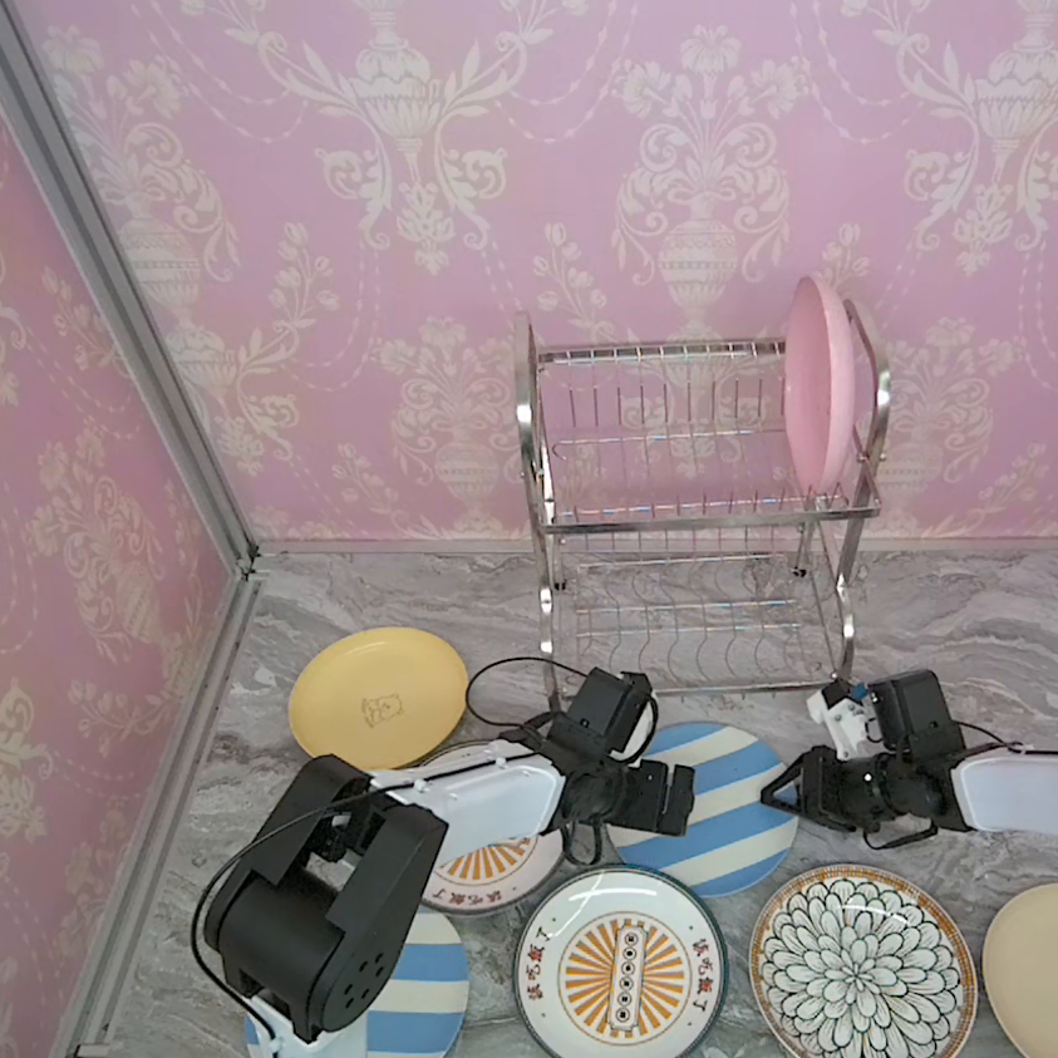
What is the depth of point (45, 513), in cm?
88.1
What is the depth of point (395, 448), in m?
1.160
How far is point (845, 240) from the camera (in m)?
0.946
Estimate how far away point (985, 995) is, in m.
0.837
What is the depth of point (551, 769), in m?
0.691
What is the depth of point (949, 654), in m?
1.124
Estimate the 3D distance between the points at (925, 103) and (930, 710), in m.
0.550
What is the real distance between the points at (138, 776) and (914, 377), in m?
0.989
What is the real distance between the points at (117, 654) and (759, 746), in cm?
70.3
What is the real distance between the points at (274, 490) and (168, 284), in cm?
28.9
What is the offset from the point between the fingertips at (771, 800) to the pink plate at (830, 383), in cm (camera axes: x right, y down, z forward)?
1.7, -37.9, -22.0
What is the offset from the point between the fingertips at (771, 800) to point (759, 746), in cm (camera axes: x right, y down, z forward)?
-0.6, -5.1, 4.6
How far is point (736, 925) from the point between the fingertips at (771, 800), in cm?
13.9
